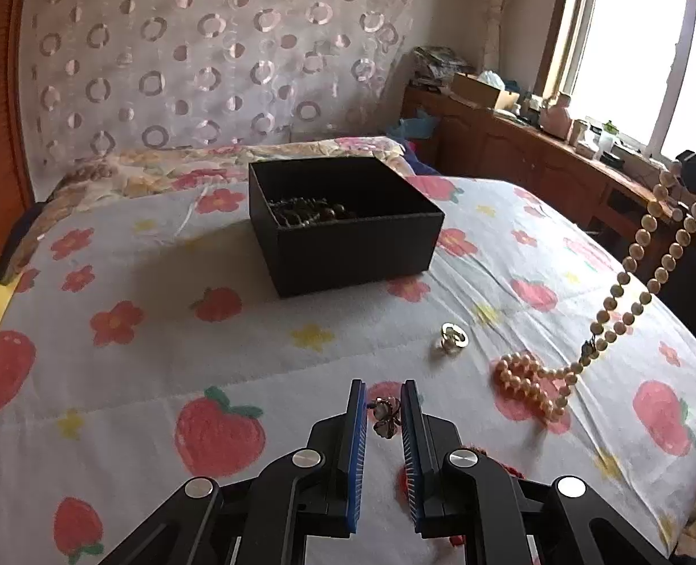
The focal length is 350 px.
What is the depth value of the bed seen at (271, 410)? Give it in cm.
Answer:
Close to 17.5 centimetres.
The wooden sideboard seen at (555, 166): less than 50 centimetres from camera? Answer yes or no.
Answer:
No.
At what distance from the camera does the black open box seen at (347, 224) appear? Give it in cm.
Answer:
22.6 centimetres from the camera.
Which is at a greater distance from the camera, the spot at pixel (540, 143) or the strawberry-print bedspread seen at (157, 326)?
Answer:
The spot at pixel (540, 143) is further.
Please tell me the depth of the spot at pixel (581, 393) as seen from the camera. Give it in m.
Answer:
0.199 metres.
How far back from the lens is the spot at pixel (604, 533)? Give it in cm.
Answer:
Maybe 4.2 centimetres.
